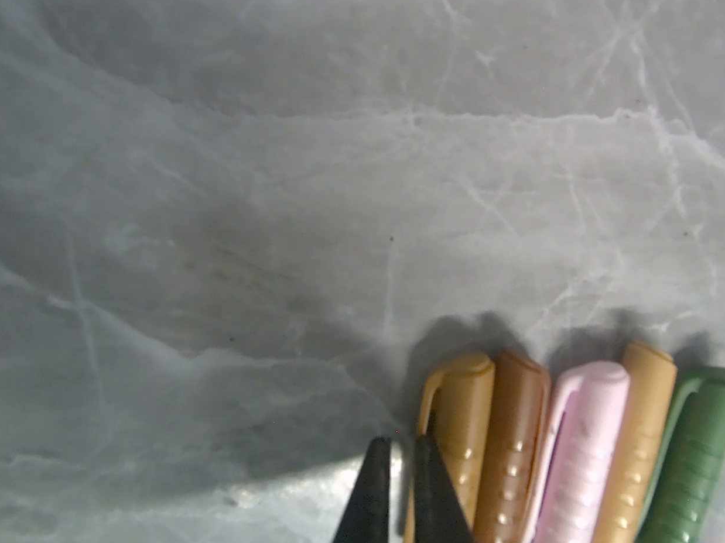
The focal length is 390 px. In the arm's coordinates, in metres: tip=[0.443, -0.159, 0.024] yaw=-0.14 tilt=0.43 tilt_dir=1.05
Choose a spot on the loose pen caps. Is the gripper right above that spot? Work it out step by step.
Loose pen caps: at (581, 464)
Where the gripper would land: (396, 443)
Error right in the picture ≈ 0.046 m
Error up in the picture ≈ -0.006 m
Picture right, in the arm's axes = (cos(yaw), sin(yaw)) = (cos(-0.14), sin(-0.14)) = (0.990, -0.140)
Picture up, in the arm's axes = (-sin(yaw), cos(yaw)) = (0.140, 0.990)
Move = error right * picture right + error up * picture up = 0.046 * (0.990, -0.140) + (-0.006) * (0.140, 0.990) = (0.045, -0.012) m
New position = tip + move = (0.443, -0.159) + (0.045, -0.012) = (0.488, -0.171) m
Length of the move = sqrt(0.045^2 + (-0.012)^2) = 0.047 m
Lined up (within 0.02 m)? 0.047 >= 0.02, so no
